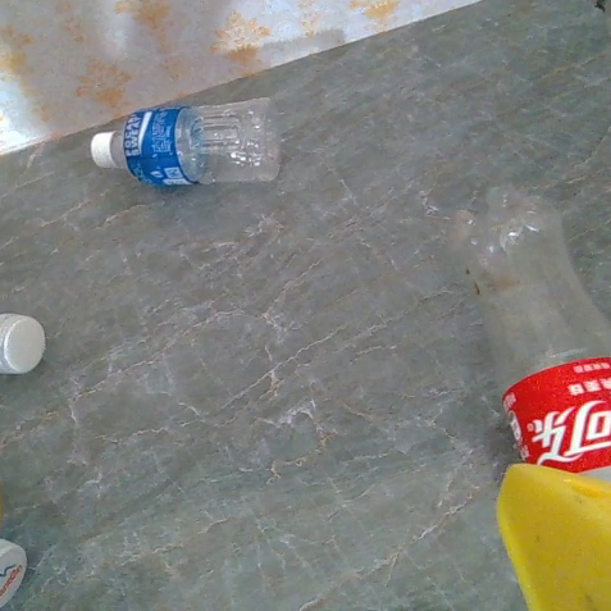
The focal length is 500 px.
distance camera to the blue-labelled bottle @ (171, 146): 15.3 in
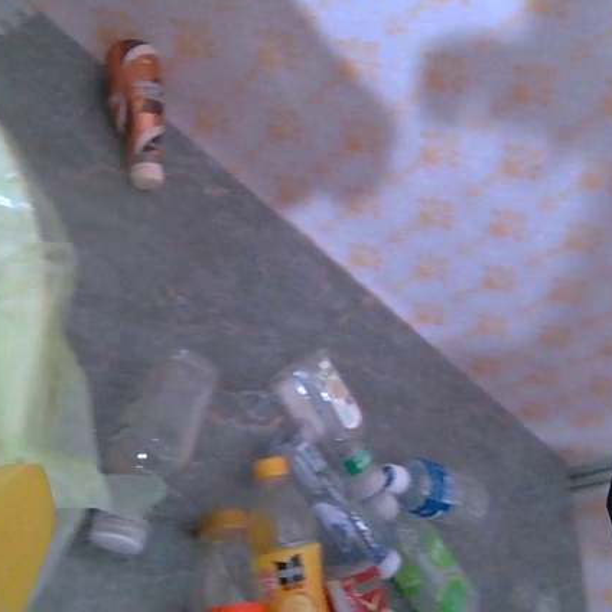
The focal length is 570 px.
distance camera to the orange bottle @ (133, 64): 24.2 in
